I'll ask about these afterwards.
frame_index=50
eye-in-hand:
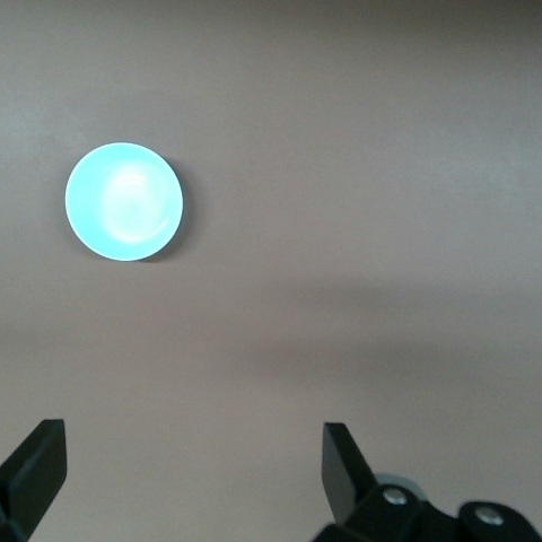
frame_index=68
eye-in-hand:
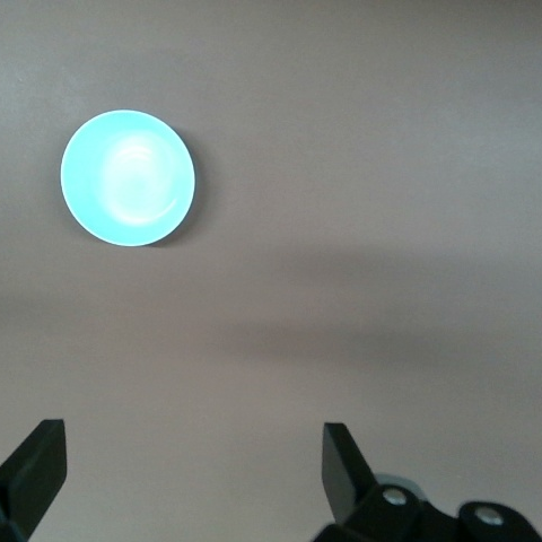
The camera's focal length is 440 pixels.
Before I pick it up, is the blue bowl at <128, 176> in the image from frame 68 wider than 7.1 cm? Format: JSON {"estimate": true}
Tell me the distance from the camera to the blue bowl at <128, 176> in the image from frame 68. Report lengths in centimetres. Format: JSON {"estimate_cm": 42.5}
